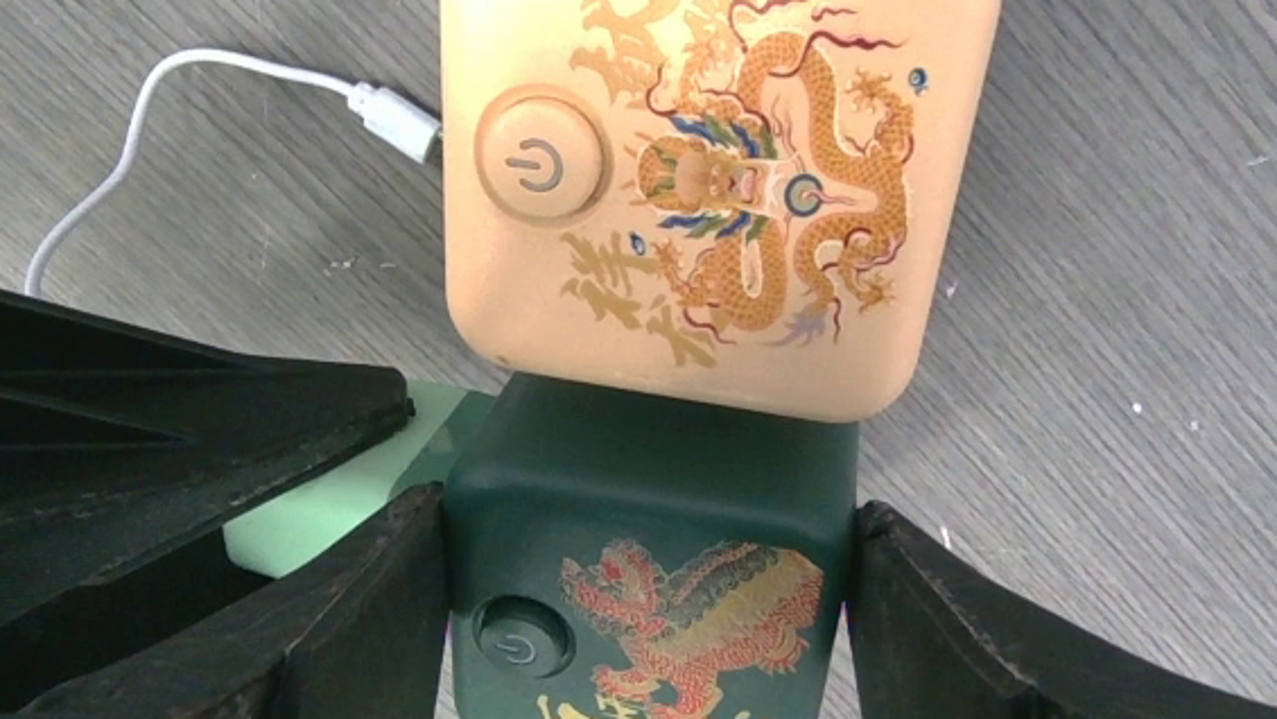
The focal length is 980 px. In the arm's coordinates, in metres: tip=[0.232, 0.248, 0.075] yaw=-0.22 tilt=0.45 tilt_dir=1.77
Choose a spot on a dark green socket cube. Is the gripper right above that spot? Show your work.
Dark green socket cube: pixel (647, 512)
Where the gripper would land: (653, 517)
Error right in the picture ≈ 0.003 m
Error up in the picture ≈ 0.014 m
Picture right, in the arm's axes = (cos(yaw), sin(yaw)) = (cos(-0.22), sin(-0.22)) = (0.976, -0.218)
Picture up, in the arm's axes = (-sin(yaw), cos(yaw)) = (0.218, 0.976)
Move = error right × picture right + error up × picture up = 0.003 × (0.976, -0.218) + 0.014 × (0.218, 0.976) = (0.006, 0.013) m
New position = tip + move = (0.232, 0.248) + (0.006, 0.013) = (0.238, 0.261) m
Distance to move = √(0.006² + 0.013²) = 0.014 m
Lined up (within 0.02 m)? 0.014 < 0.02, so yes
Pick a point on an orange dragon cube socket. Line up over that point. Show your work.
Orange dragon cube socket: pixel (722, 26)
Where the gripper would land: (653, 517)
Error right in the picture ≈ 0.011 m
Error up in the picture ≈ 0.073 m
Picture right, in the arm's axes = (cos(yaw), sin(yaw)) = (cos(-0.22), sin(-0.22)) = (0.976, -0.218)
Picture up, in the arm's axes = (-sin(yaw), cos(yaw)) = (0.218, 0.976)
Move = error right × picture right + error up × picture up = 0.011 × (0.976, -0.218) + 0.073 × (0.218, 0.976) = (0.027, 0.069) m
New position = tip + move = (0.232, 0.248) + (0.027, 0.069) = (0.259, 0.317) m
Distance to move = √(0.027² + 0.069²) = 0.074 m
Lined up before the move (within 0.02 m)? 0.074 ≥ 0.02, so no
